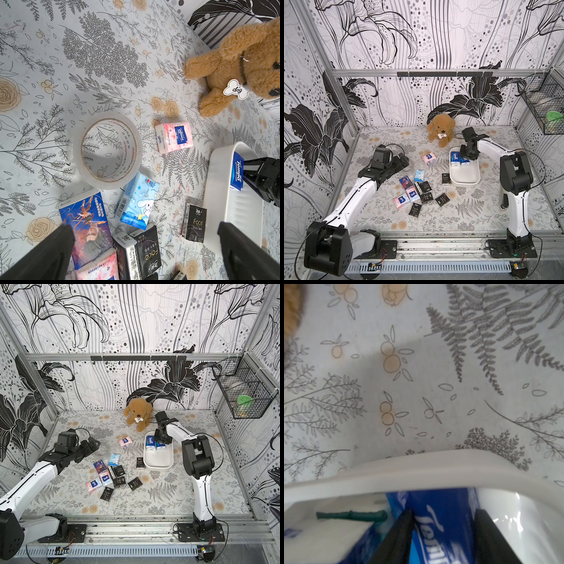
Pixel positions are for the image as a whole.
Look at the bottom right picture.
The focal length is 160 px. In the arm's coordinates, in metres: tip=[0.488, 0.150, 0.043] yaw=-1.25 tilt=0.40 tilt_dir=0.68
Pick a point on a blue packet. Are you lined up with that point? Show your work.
Blue packet: at (447, 502)
Spot straight below the gripper: (444, 518)
Gap right in the image ≈ 0.003 m
Gap up in the image ≈ 0.019 m
Image right, in the arm's axes = (cos(yaw), sin(yaw)) = (cos(-1.25), sin(-1.25)) = (0.315, -0.949)
Image up, in the arm's axes = (-sin(yaw), cos(yaw)) = (0.949, 0.315)
Move = gap right × image right + gap up × image up = 0.003 × (0.315, -0.949) + 0.019 × (0.949, 0.315) = (0.019, 0.003) m
Goal = tip + move = (0.488, 0.150) + (0.019, 0.003) = (0.507, 0.153) m
Length of the move = √(0.019² + 0.003²) = 0.019 m
Lined up (within 0.02 m)? 0.019 < 0.02, so yes
